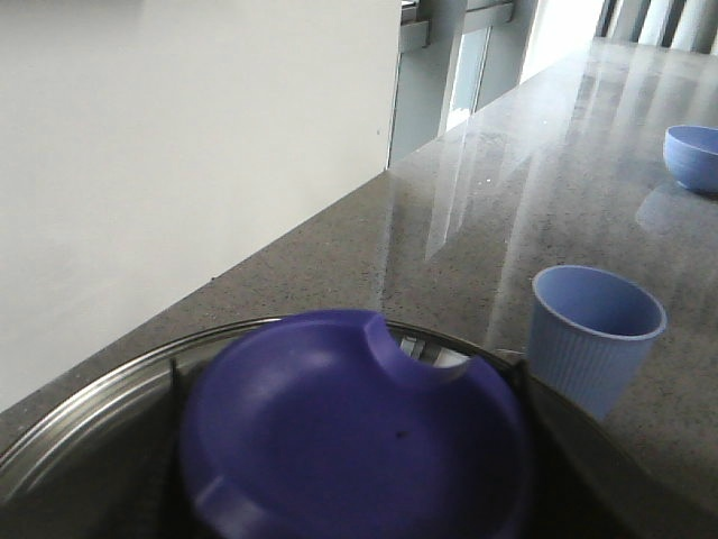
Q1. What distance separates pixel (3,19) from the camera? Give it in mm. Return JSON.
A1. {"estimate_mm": 298}

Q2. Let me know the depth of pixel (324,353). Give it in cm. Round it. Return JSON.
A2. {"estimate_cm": 10}

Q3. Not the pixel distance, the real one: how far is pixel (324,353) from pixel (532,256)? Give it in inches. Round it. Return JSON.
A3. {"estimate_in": 22}

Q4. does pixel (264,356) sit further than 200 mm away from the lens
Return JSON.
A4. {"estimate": false}

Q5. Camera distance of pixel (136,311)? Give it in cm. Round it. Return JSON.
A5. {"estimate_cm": 45}

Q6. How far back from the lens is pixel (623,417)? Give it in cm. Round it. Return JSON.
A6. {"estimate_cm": 42}

